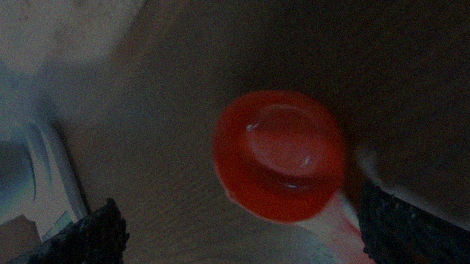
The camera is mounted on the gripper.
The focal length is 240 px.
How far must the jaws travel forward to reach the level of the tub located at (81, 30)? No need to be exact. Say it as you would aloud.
twelve centimetres
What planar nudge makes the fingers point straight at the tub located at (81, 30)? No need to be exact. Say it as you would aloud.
left twelve centimetres, then up seven centimetres
